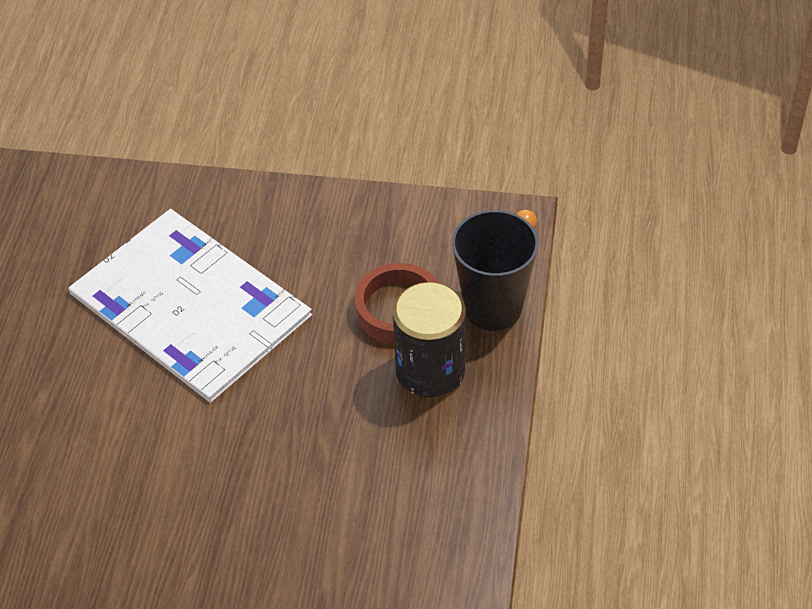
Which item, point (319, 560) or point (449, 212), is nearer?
point (319, 560)

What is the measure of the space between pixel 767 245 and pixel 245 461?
1.349 metres

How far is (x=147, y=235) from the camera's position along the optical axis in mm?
1798

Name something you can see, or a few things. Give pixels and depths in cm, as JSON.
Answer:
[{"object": "can", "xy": [430, 339], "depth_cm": 157.6}, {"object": "cup", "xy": [494, 253], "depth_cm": 171.3}]

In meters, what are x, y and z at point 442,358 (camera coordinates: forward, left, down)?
(1.604, -0.037, 0.055)

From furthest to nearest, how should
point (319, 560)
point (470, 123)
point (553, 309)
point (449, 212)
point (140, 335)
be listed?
point (470, 123) > point (553, 309) > point (449, 212) > point (140, 335) > point (319, 560)

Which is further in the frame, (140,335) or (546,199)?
(546,199)

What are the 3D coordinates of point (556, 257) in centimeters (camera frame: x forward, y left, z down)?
(268.1, -25.7, -8.0)

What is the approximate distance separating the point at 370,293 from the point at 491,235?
0.154 metres

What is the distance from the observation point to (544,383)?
2520 mm

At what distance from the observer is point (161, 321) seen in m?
1.720

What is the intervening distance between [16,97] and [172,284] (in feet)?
4.415

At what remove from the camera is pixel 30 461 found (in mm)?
1624

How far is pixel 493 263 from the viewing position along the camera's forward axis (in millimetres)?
1723

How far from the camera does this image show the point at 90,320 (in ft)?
5.699

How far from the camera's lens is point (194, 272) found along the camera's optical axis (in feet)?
5.780

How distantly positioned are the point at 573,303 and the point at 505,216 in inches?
38.07

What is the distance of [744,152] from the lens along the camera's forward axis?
2821mm
